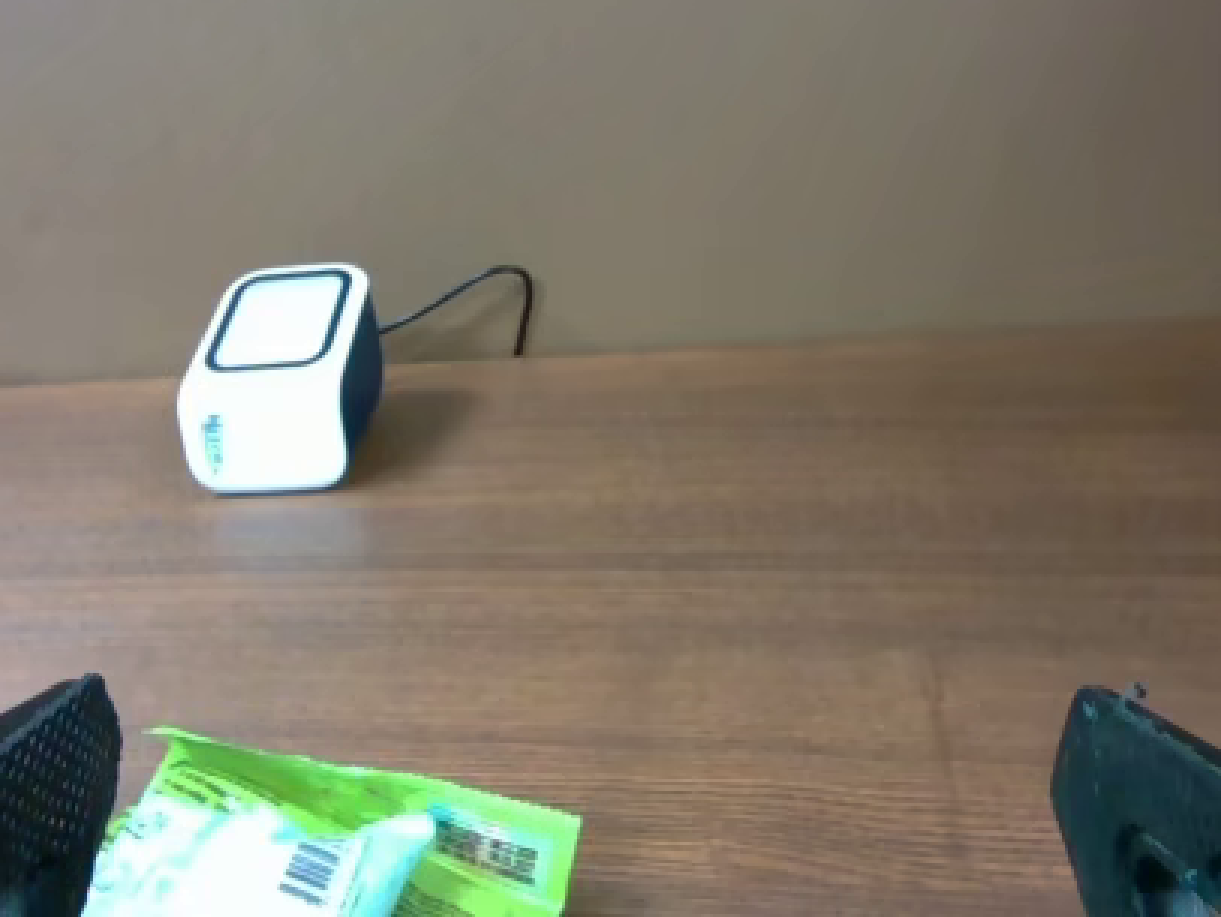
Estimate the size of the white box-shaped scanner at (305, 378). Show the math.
Real span ≈ 10.4 cm
Edge pixels: (184, 378), (380, 378)
Span in pixels = 380 - 184 = 196 px
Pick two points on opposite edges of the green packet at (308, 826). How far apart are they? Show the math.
Real span ≈ 11.8 cm
Edge pixels: (142, 797), (569, 872)
Span in pixels = √((569 - 142)² + (872 - 797)²) = 434 px
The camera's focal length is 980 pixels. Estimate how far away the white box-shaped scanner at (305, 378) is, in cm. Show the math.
Depth = focal length · real span / span in pixels = 980 · 10.4 / 196 = 52.0 cm
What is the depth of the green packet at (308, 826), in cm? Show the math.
Depth = focal length · real span / span in pixels = 980 · 11.8 / 434 = 26.6 cm
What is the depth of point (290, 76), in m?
0.58
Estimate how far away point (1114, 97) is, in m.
0.54
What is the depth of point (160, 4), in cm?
57.4
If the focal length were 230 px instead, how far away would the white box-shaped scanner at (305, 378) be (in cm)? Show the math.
Depth = focal length · real span / span in pixels = 230 · 10.4 / 196 = 12.2 cm
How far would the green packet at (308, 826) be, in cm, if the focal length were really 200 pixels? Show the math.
Depth = focal length · real span / span in pixels = 200 · 11.8 / 434 = 5.4 cm
